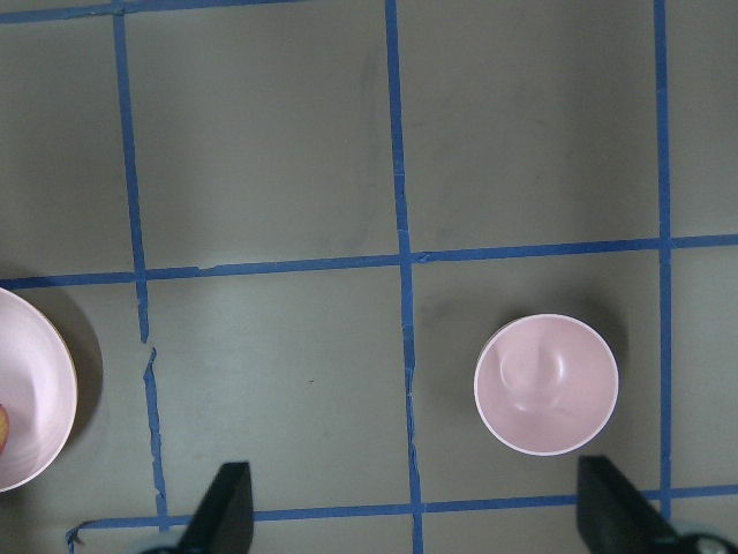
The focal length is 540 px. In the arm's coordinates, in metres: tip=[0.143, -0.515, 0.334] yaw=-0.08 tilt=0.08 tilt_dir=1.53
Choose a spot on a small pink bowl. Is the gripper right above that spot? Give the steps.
Small pink bowl: at (547, 369)
Spot straight below the gripper: (389, 332)
Offset right in the picture ≈ 0.145 m
Offset up in the picture ≈ -0.039 m
Picture right, in the arm's axes = (cos(yaw), sin(yaw)) = (cos(-0.08), sin(-0.08)) = (0.997, -0.080)
Picture up, in the arm's axes = (-sin(yaw), cos(yaw)) = (0.080, 0.997)
Move = offset right × picture right + offset up × picture up = 0.145 × (0.997, -0.080) + (-0.039) × (0.080, 0.997) = (0.141, -0.050) m
Target = tip + move = (0.143, -0.515) + (0.141, -0.050) = (0.284, -0.565) m
Distance to move = √(0.141² + (-0.050)²) = 0.150 m
Lined up (within 0.02 m)? 0.150 ≥ 0.02, so no
